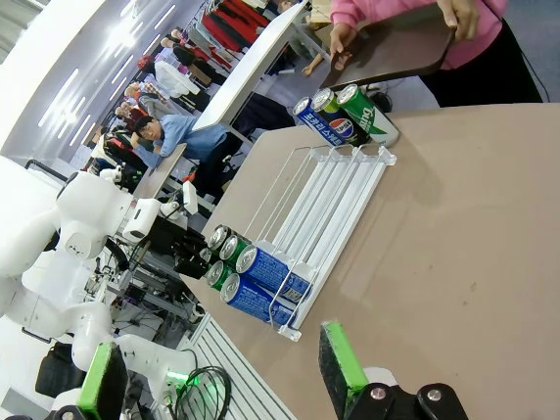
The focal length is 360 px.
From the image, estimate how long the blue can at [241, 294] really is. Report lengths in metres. 0.130m
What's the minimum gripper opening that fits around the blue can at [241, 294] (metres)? 0.050m
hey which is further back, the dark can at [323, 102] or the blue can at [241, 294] The dark can
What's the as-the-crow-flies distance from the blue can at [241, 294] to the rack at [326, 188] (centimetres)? 31.9cm
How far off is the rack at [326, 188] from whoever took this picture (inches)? 29.0in
